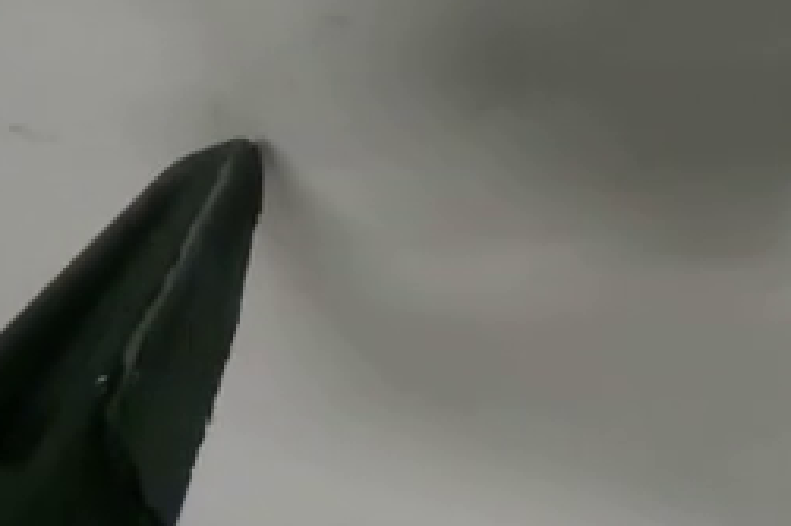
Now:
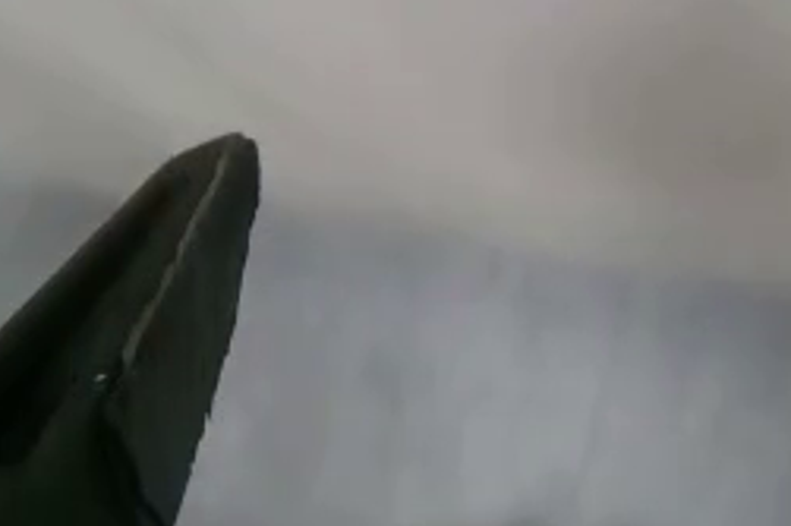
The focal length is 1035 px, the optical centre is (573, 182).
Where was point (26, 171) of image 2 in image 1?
out of view
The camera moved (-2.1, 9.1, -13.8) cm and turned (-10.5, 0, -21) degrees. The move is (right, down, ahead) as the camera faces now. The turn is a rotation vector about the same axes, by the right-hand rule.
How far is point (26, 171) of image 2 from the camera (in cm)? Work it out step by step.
Same point in image 1: out of view, so can't triangulate
Estimated depth ≈ 79.9 cm
